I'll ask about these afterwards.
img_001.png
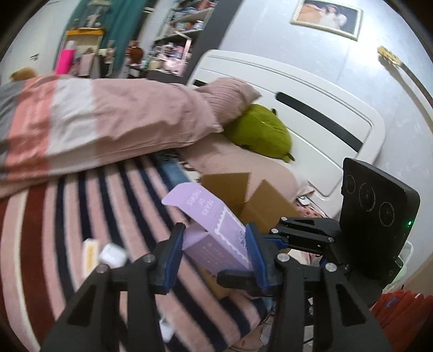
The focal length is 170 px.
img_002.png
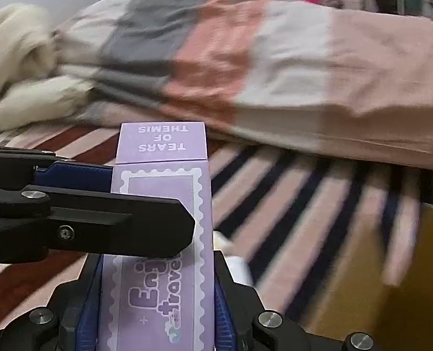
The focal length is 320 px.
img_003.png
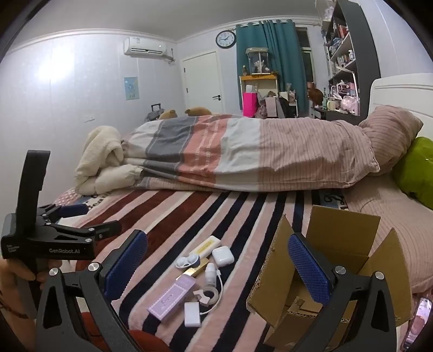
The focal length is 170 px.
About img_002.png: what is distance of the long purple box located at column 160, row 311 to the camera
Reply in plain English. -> 0.088 metres, roughly.
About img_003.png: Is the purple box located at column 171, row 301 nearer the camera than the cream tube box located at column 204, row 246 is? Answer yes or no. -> yes
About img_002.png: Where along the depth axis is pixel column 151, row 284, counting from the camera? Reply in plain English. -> It's roughly 0.091 metres from the lens.
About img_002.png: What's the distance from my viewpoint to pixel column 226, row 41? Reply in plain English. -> It's 0.608 metres away.
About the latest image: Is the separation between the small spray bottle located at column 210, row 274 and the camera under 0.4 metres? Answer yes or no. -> yes
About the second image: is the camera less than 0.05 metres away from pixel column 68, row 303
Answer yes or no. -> no
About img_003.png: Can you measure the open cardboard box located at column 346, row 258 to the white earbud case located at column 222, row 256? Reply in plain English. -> My estimate is 0.261 metres.
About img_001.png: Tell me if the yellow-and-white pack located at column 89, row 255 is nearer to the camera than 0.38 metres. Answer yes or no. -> yes
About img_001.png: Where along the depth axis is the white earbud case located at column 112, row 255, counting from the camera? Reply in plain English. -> It's 0.247 metres away.
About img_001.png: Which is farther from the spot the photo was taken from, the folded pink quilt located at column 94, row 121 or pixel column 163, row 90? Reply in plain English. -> pixel column 163, row 90
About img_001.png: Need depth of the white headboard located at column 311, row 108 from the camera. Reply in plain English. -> Its depth is about 0.658 metres.
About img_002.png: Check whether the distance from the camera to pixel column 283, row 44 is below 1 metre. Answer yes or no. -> yes
